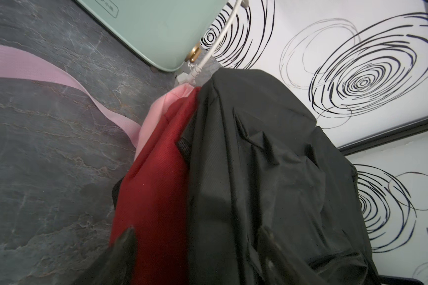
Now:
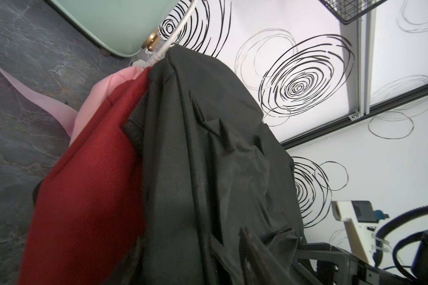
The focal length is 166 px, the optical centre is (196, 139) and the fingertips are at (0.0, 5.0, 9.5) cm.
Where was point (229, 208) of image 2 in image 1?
[273, 222]
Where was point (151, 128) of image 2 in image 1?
[197, 146]
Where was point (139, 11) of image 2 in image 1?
[182, 30]
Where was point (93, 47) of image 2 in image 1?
[144, 66]
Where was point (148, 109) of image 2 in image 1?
[195, 128]
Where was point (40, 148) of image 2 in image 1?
[106, 155]
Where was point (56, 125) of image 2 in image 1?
[118, 135]
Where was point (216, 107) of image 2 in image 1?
[260, 120]
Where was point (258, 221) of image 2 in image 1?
[311, 240]
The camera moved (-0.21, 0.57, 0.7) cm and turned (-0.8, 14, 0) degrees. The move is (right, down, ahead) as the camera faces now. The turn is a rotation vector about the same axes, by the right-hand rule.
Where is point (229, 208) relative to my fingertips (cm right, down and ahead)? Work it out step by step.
Same point in image 1: (273, 222)
Lens distortion: small
With the camera's turn undone = (273, 222) rotated by (0.8, -14, 0) degrees = (228, 213)
Disparity in y = 213 − 208 = 5 px, too small to triangulate
Estimated depth ≈ 14.7 cm
Right of the camera ≈ 2.9 cm
Down from the camera ≈ 5.7 cm
From the fingertips = (right, down, depth) − fingertips = (2.9, 5.7, 14.7) − (0.0, 5.0, 9.5) = (2.9, 0.7, 5.2) cm
If I closed now, would that point be between the fingertips? no
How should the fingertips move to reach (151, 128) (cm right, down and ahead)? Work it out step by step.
Same point in image 1: (197, 146)
Lens distortion: small, but non-square pixels can throw off triangulation
Estimated depth ≈ 11.3 cm
Right of the camera = (x − centre x) × depth ÷ focal length = (151 − 196) × 11.3 ÷ 166 = -3.1 cm
Down from the camera = (y − centre y) × depth ÷ focal length = (128 − 139) × 11.3 ÷ 166 = -0.7 cm
From the fingertips = (right, down, depth) − fingertips = (-3.1, -0.7, 11.3) − (0.0, 5.0, 9.5) = (-3.1, -5.7, 1.8) cm
If I closed now, would that point be between the fingertips? no
